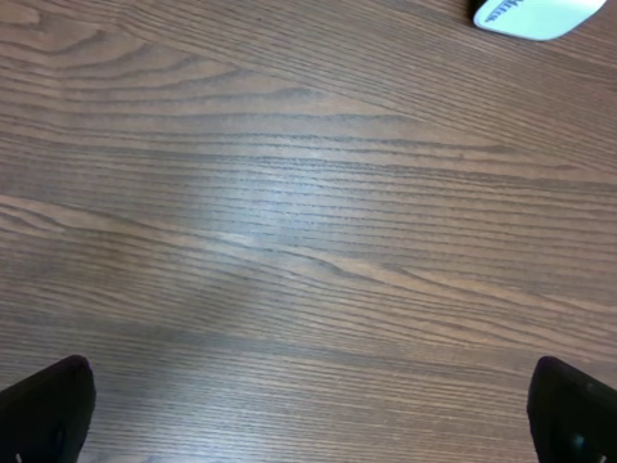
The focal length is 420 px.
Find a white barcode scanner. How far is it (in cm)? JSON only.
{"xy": [535, 19], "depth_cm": 32.8}
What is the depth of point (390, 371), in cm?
33.6
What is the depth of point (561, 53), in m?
0.373
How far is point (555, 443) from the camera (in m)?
0.081
